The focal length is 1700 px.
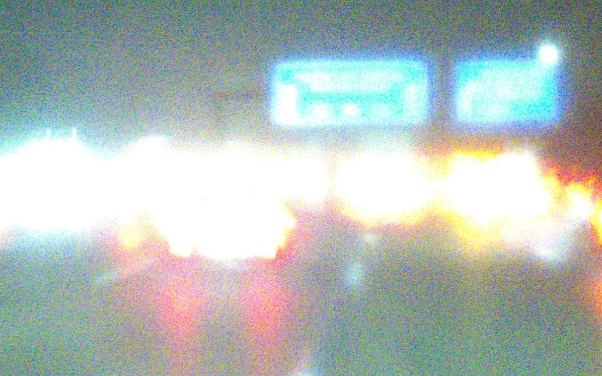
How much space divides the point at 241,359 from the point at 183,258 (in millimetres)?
10518

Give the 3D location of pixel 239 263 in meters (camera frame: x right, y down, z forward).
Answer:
(-0.88, 1.07, 24.29)

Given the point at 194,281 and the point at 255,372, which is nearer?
the point at 255,372

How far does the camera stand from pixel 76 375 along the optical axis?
12608 millimetres

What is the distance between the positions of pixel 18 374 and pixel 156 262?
1152 cm

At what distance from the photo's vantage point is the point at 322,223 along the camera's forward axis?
24.4 metres

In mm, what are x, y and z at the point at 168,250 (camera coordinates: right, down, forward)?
(-1890, 891, 24315)

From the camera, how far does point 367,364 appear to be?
13415 millimetres

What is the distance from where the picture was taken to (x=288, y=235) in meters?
24.3

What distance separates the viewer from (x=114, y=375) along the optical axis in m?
12.5

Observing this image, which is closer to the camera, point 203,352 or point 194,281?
point 203,352

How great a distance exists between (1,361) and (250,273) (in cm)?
1070

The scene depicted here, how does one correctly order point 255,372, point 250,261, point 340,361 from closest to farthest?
point 255,372 → point 340,361 → point 250,261

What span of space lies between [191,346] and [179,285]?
9429 mm

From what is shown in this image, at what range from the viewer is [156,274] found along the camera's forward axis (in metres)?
24.0

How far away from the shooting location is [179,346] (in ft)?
49.0

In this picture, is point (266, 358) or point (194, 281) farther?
point (194, 281)

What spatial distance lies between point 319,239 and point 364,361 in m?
10.9

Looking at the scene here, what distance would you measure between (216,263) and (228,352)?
10.0m

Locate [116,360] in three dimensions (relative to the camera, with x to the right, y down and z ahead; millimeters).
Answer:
(-1497, 1394, 13852)

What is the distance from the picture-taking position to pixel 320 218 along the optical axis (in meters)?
24.2

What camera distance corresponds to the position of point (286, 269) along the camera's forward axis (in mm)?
24410

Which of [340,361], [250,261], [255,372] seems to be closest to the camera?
[255,372]
